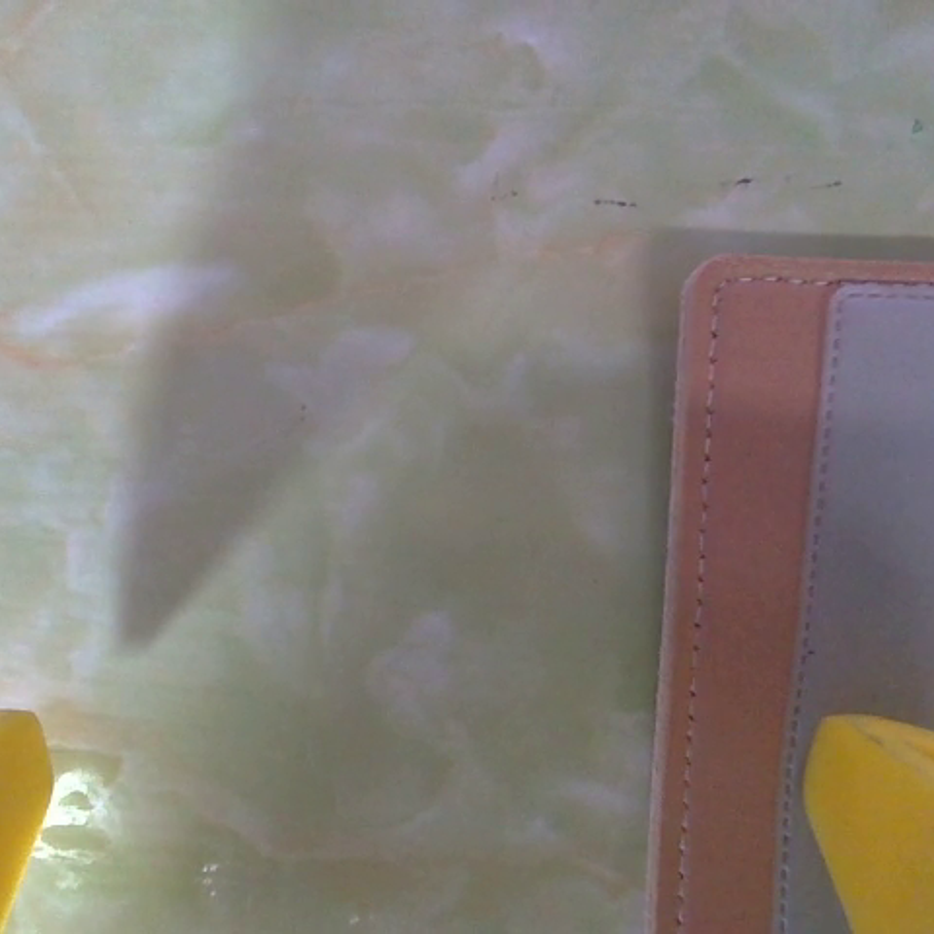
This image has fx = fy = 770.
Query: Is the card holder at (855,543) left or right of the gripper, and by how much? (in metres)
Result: 0.056m to the right, roughly.
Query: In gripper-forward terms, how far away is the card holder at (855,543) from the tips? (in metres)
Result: Around 0.014m to go.
